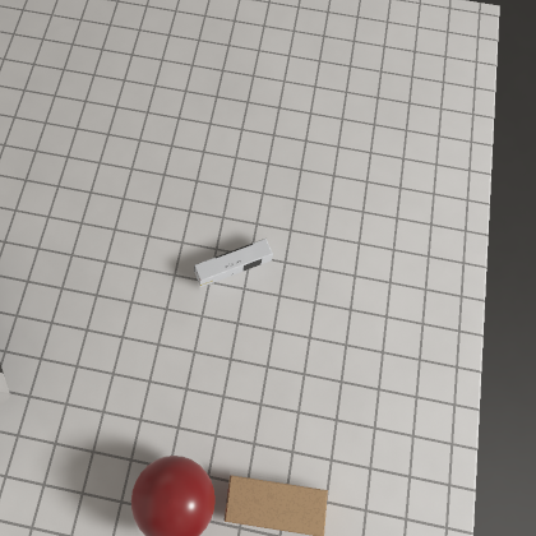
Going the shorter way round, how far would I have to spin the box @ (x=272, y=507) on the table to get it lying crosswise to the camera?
about 7°
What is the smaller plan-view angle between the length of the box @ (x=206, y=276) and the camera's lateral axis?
about 23°
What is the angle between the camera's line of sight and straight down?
about 18°
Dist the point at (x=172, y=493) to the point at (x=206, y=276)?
about 16.2 centimetres
